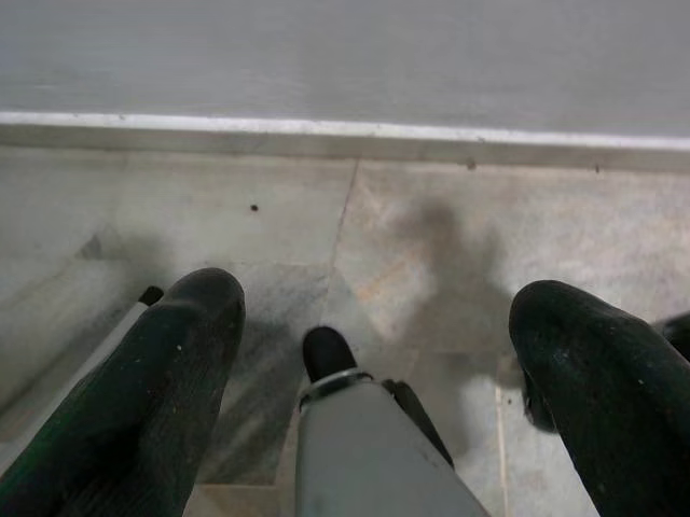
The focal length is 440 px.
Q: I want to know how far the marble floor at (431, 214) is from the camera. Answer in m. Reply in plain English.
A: Maybe 0.681 metres.
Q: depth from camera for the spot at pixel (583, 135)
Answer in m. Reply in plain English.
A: That's 0.609 metres.
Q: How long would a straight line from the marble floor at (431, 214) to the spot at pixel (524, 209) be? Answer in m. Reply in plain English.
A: My estimate is 0.147 metres.
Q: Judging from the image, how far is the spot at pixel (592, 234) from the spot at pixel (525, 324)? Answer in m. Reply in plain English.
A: Roughly 0.679 metres in a straight line.
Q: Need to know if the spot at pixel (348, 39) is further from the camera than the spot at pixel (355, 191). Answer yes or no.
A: no
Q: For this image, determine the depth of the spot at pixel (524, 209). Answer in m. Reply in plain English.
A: Maybe 0.686 metres.
